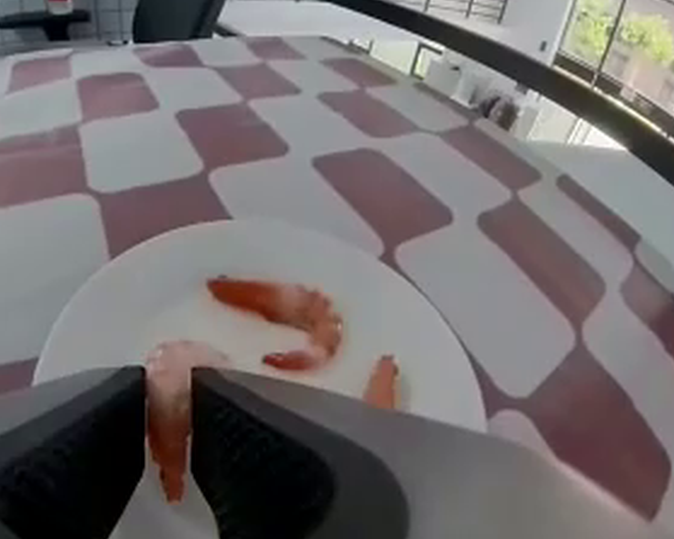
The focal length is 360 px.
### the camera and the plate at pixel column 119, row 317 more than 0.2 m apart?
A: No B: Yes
A

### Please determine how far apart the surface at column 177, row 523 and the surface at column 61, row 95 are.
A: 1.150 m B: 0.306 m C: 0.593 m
B

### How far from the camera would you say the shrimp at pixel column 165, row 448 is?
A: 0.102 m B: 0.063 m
A

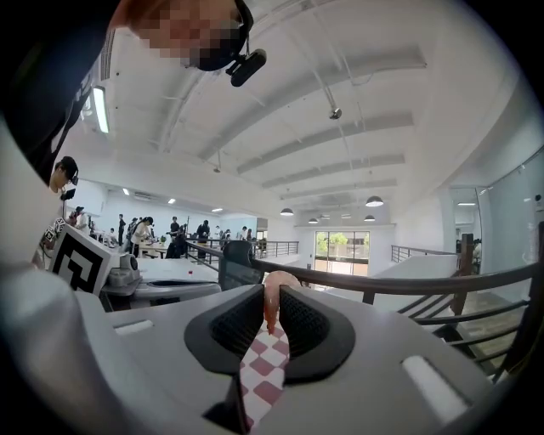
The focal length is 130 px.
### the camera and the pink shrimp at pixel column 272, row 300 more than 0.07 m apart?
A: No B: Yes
B

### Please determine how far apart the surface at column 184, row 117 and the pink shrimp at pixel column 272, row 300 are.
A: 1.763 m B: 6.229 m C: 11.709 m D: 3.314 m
D

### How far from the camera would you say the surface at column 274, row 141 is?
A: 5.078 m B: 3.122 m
B

